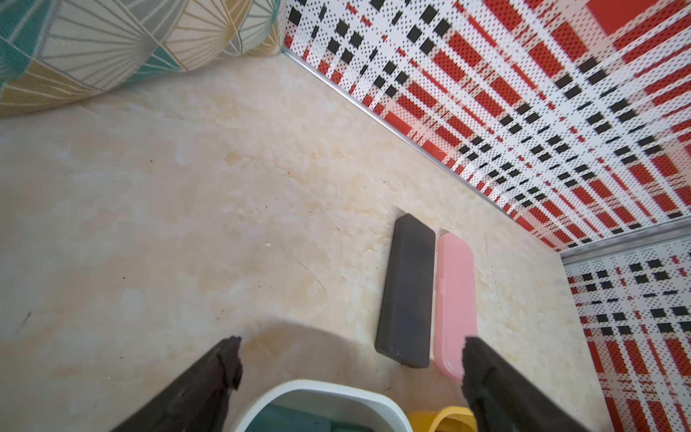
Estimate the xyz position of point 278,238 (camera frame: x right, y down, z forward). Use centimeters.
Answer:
(-8.3, 2.8, 28.7)

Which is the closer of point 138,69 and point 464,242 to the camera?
point 138,69

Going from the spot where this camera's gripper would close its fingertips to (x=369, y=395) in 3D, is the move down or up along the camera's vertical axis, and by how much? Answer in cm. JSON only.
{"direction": "down", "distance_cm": 9.4}

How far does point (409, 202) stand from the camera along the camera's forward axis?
44.2 centimetres

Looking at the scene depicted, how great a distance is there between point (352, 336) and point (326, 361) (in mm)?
41

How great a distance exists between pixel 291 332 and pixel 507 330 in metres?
0.407

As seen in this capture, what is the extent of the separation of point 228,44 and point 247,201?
0.166 metres

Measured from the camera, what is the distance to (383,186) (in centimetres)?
42.2

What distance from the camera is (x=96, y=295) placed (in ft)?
0.626

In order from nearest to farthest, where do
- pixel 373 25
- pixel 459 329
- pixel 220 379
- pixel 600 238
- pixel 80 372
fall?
1. pixel 220 379
2. pixel 80 372
3. pixel 459 329
4. pixel 373 25
5. pixel 600 238

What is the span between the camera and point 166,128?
0.880 feet

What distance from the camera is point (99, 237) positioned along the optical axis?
205 millimetres

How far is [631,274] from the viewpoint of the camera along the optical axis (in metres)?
0.627

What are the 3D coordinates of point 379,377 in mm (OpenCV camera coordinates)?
(37, 182, 287)

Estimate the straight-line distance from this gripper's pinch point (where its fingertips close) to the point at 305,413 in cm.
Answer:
14.8

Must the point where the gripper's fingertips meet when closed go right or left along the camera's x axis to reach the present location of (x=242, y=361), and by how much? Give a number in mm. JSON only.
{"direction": "left", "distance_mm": 98}

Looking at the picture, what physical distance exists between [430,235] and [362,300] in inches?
6.25

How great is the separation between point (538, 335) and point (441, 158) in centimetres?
40.5

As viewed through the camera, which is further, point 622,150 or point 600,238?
point 600,238

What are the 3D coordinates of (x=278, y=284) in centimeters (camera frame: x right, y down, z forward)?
(-7.7, 7.3, 26.6)

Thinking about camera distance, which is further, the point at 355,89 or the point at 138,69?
the point at 355,89

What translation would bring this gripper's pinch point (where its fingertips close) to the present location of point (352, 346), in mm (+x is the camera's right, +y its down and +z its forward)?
(4, 94, 188)

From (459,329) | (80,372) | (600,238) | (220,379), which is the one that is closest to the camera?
(220,379)

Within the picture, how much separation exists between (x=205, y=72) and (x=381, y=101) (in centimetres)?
33.4

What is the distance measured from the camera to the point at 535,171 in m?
0.582

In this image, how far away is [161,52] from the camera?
0.224 metres

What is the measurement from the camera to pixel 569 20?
360 millimetres
